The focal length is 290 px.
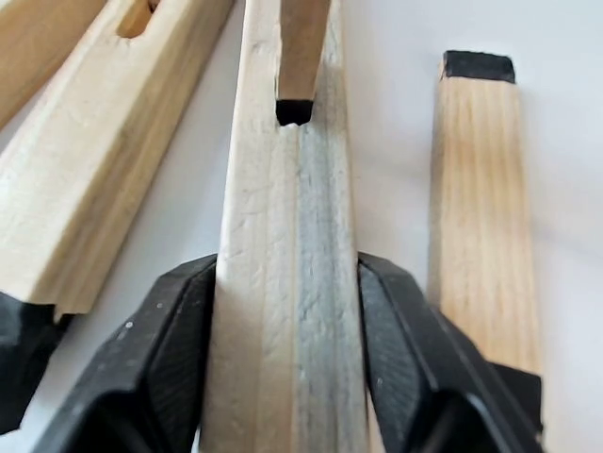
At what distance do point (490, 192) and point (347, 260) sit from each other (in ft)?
0.19

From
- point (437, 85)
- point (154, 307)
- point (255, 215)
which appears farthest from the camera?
point (437, 85)

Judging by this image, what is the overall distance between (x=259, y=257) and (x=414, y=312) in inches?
1.65

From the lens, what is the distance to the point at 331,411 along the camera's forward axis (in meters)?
0.07

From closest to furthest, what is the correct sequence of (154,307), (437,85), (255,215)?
(154,307) < (255,215) < (437,85)

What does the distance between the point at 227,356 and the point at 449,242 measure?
75 millimetres

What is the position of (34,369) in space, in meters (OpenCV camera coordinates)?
(-0.074, 0.036, 0.080)

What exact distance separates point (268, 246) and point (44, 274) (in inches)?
2.47

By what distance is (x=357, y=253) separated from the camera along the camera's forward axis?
0.274 ft

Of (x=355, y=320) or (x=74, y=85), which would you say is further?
(x=74, y=85)

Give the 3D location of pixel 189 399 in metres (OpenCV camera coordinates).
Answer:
(-0.024, 0.036, 0.066)

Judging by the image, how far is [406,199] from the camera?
102 mm

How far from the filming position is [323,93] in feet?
0.33

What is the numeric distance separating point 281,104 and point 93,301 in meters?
0.09

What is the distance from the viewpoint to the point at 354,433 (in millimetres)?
67

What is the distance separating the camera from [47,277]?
0.08m

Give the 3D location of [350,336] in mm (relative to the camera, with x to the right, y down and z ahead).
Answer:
(14, 24, 74)

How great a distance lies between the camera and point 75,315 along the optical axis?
0.10 m

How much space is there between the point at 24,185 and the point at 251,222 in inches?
2.83

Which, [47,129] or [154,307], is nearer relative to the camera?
[154,307]

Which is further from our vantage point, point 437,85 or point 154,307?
point 437,85

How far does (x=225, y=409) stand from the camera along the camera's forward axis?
0.07 meters

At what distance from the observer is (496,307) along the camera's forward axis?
8.4 cm
